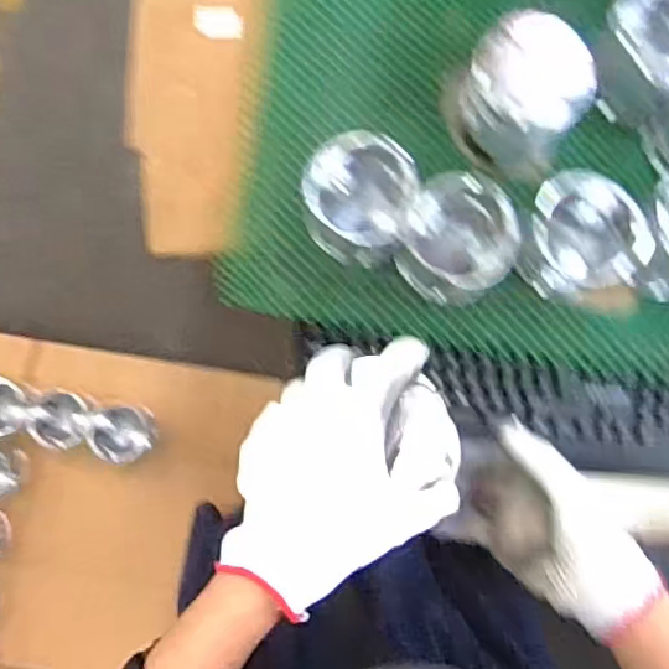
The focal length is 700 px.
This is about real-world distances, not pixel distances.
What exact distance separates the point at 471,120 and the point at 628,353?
0.944 feet

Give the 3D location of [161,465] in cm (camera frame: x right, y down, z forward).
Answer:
(-30.7, 23.2, 124.3)

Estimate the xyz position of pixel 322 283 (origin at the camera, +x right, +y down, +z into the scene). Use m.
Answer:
(-0.011, -0.050, 0.680)

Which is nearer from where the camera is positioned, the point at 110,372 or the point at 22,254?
the point at 110,372

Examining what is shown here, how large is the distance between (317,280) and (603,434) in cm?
34.6

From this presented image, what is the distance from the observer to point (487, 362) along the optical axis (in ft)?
2.40

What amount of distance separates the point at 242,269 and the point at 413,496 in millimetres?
346

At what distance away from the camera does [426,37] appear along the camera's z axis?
0.72 meters

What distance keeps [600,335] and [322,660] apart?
1.353ft

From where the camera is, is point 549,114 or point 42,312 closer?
point 549,114

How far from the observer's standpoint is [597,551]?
1.470ft

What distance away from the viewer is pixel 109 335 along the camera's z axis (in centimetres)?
161.2

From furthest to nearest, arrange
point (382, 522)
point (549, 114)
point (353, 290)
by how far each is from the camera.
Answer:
point (353, 290) → point (549, 114) → point (382, 522)

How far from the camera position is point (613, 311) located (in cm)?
68.4

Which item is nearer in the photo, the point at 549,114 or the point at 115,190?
the point at 549,114

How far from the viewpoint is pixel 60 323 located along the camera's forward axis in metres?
1.61

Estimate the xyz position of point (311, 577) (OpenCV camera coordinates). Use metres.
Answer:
(-0.013, 0.135, 0.389)

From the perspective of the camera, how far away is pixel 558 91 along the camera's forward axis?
0.60 m

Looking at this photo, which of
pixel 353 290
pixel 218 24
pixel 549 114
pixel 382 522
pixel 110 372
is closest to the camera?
pixel 382 522

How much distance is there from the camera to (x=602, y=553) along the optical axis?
17.63 inches

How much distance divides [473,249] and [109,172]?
1.16m

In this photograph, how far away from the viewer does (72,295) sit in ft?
5.26

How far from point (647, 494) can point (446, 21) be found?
541mm
